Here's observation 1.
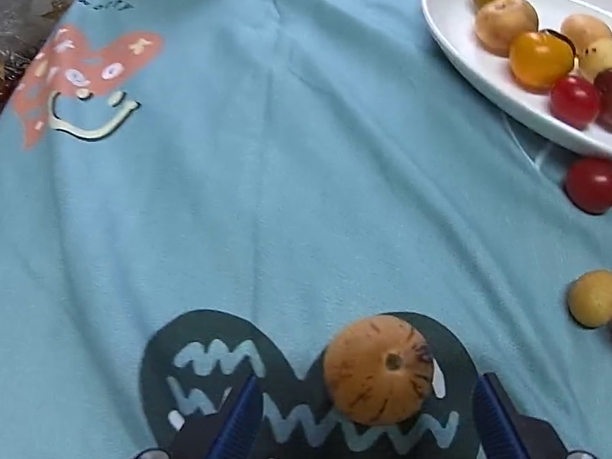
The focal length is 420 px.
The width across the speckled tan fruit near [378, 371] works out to 39 millimeters.
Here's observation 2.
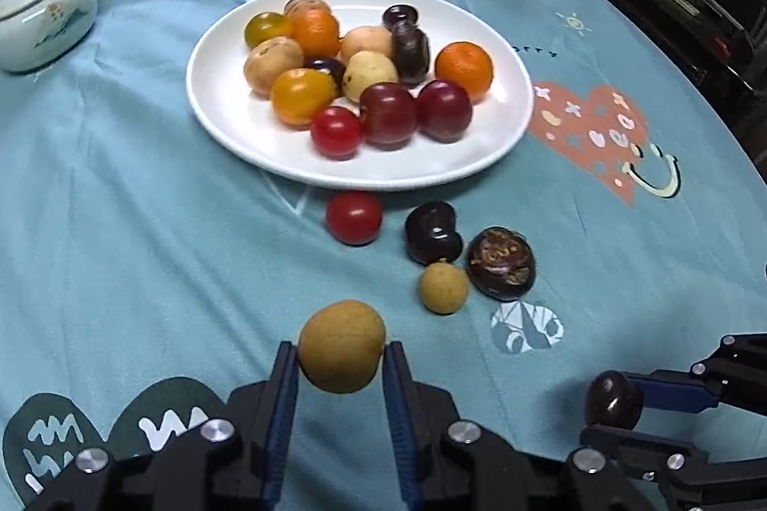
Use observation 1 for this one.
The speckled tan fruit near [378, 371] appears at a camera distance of 142 millimeters.
